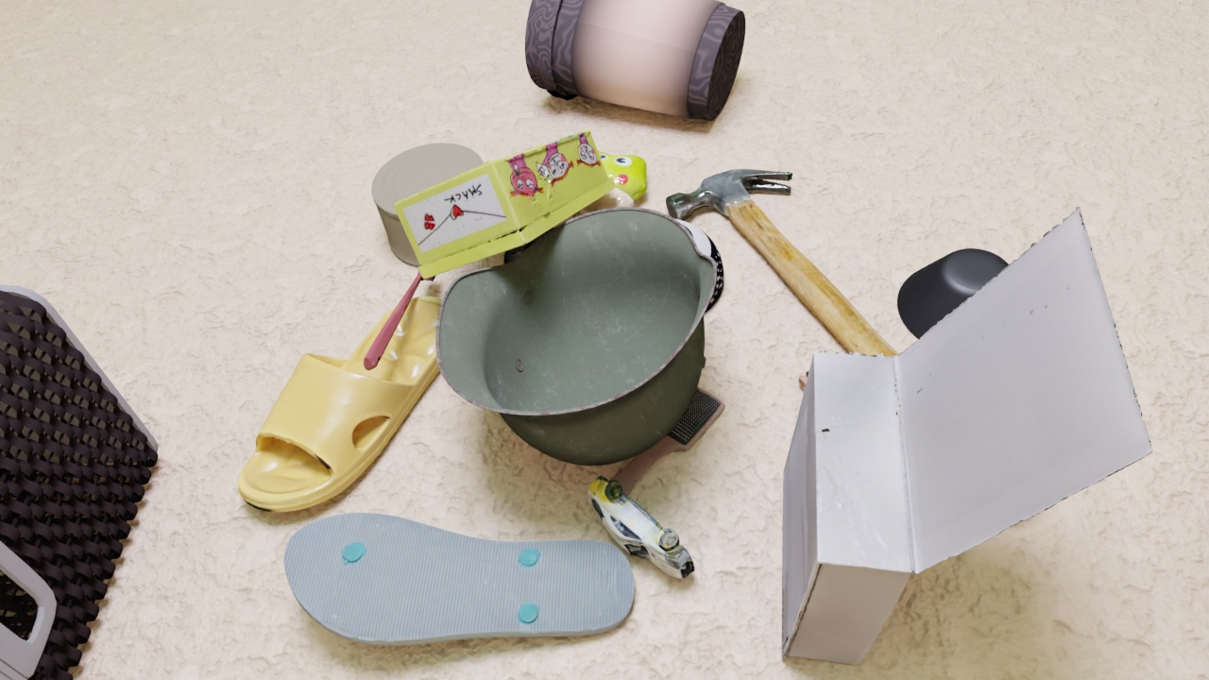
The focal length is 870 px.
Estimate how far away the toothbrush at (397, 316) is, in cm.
82.6
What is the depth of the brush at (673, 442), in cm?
75.6
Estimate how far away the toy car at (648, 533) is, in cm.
68.2
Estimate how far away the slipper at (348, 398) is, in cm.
79.2
